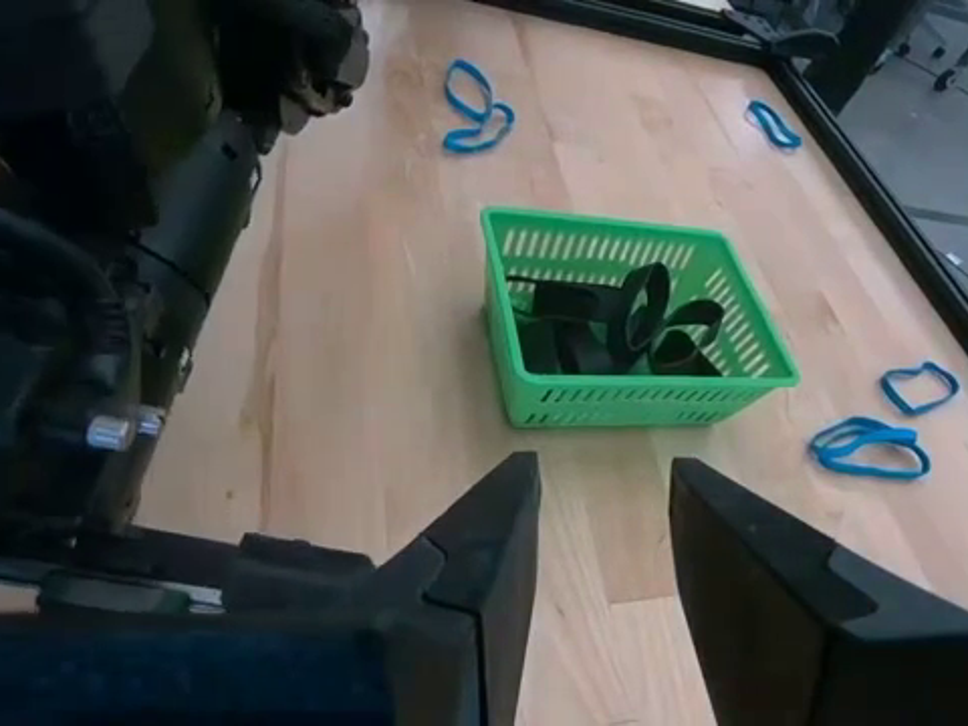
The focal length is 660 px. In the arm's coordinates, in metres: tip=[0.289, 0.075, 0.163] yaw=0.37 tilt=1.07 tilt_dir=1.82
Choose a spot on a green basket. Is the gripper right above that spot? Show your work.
Green basket: at (547, 245)
Spot straight below the gripper: (468, 714)
Gap right in the image ≈ 0.018 m
Gap up in the image ≈ 0.226 m
Image right, in the arm's axes = (cos(yaw), sin(yaw)) = (cos(0.37), sin(0.37)) = (0.932, 0.362)
Image up, in the arm's axes = (-sin(yaw), cos(yaw)) = (-0.362, 0.932)
Move = gap right × image right + gap up × image up = 0.018 × (0.932, 0.362) + 0.226 × (-0.362, 0.932) = (-0.065, 0.217) m
Target = tip + move = (0.289, 0.075) + (-0.065, 0.217) = (0.224, 0.292) m
Length of the move = √((-0.065)² + 0.217²) = 0.227 m
Lined up (within 0.02 m)? 0.227 ≥ 0.02, so no
